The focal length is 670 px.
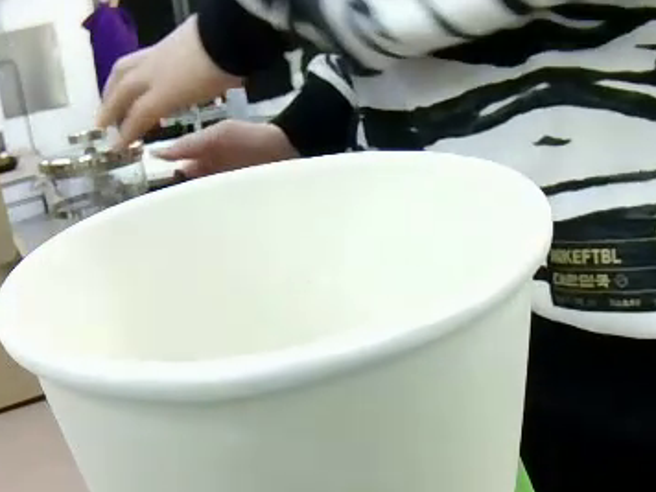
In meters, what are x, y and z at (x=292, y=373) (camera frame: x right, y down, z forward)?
(-0.004, 0.013, 0.066)

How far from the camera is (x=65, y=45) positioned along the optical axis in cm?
598.0

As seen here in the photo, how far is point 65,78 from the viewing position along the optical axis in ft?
19.742

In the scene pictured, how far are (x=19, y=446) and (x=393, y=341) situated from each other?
419 mm

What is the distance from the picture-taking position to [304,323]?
140 mm

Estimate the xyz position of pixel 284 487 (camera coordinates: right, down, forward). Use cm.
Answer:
(-0.5, 2.7, 7.2)

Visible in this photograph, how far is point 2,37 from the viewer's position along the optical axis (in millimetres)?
5646

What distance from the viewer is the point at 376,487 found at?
0.074 m

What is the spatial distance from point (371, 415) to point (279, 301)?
71 mm

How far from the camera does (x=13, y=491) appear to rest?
1.170 feet

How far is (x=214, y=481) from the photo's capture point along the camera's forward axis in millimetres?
72

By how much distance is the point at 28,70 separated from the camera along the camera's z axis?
5.831 metres

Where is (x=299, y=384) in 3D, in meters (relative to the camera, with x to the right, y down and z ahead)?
(-0.003, 0.014, 0.066)

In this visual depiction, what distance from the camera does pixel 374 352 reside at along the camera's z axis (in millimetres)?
67
